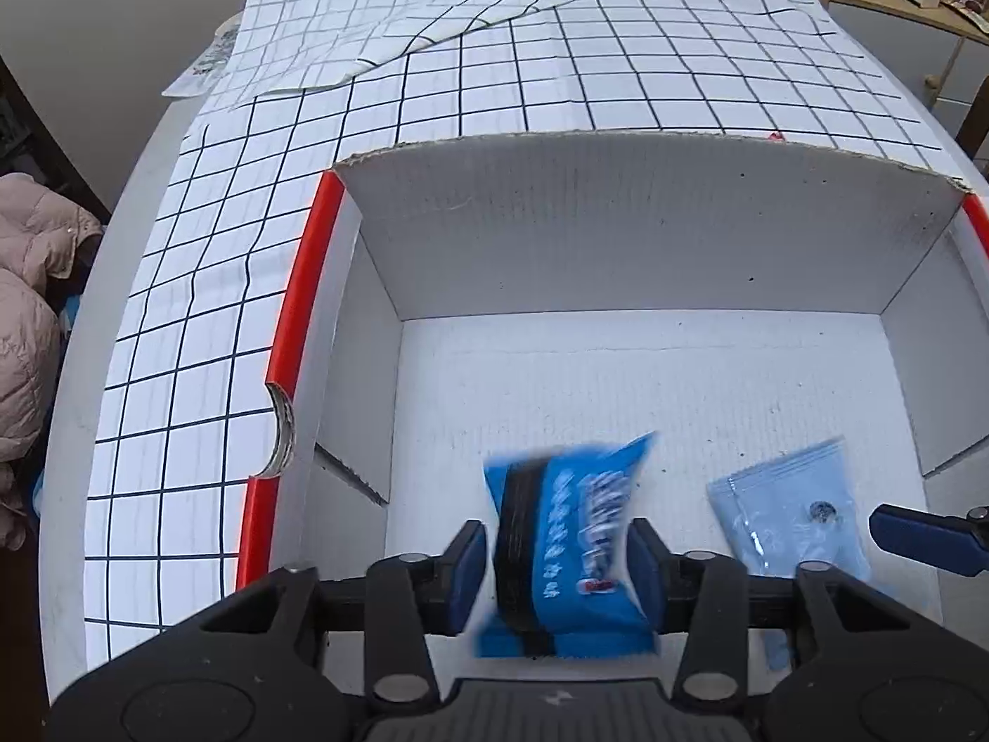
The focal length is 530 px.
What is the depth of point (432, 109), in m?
0.352
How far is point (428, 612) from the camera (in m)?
0.098
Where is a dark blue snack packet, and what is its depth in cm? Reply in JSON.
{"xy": [587, 619], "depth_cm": 19.5}
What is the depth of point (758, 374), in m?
0.255
